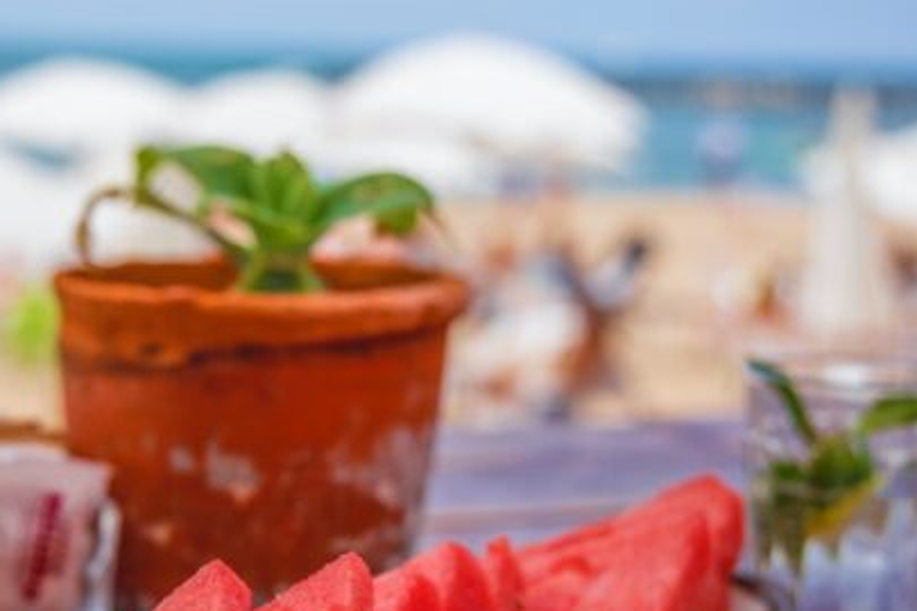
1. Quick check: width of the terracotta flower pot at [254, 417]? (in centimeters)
12.0 centimeters
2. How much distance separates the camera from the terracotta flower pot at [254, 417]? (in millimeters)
768 millimeters
